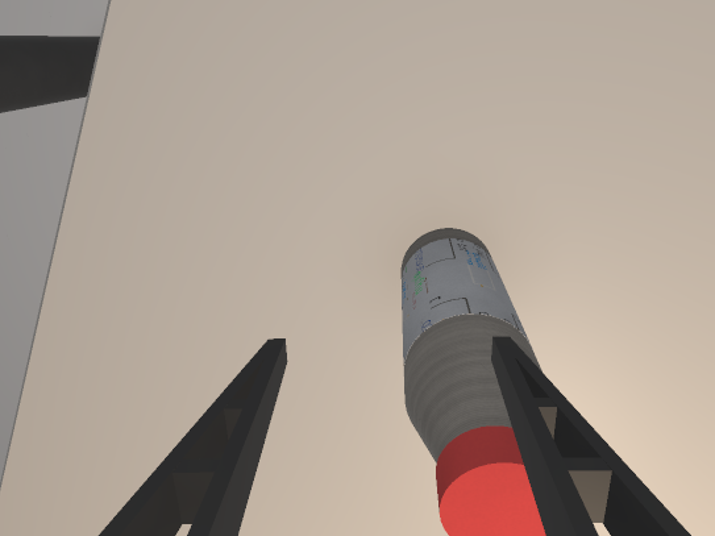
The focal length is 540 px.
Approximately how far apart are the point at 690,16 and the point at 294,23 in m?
0.16

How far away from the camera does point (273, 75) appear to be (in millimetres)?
235

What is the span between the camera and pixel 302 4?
8.76 inches

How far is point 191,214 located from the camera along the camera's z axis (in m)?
0.26

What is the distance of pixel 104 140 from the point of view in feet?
0.82

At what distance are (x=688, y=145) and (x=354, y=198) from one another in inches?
5.99

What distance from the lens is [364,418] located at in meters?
0.30

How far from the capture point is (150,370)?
300mm

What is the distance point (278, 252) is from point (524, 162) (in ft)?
0.41

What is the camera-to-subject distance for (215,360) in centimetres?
29.5

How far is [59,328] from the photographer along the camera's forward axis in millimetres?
293

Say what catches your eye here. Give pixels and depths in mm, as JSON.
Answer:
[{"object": "bottle", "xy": [465, 391], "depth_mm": 151}]

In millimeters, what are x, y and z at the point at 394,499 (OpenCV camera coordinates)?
(22, 139, 327)

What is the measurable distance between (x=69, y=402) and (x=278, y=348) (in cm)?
24.2

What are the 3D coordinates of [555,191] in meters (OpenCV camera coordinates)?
(0.092, -0.036, 0.247)
